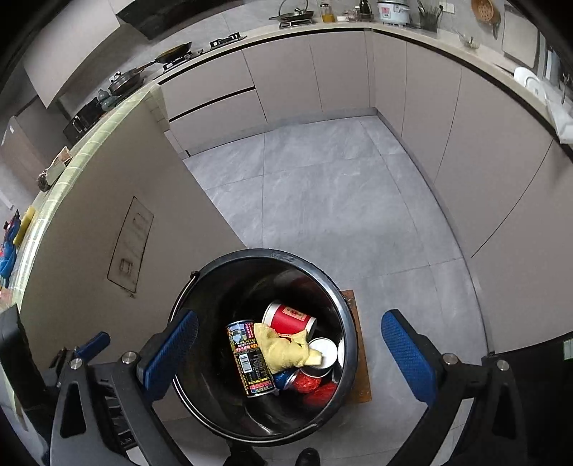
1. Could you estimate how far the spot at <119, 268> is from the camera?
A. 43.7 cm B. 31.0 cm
B.
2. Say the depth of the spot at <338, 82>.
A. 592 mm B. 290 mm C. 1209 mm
C.
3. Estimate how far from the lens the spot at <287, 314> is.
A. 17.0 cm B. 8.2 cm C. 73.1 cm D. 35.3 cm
D.
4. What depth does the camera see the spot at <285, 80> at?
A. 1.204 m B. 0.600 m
A.
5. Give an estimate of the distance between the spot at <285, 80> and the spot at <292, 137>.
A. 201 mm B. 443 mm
B.
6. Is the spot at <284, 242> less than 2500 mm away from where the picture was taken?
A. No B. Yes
B.
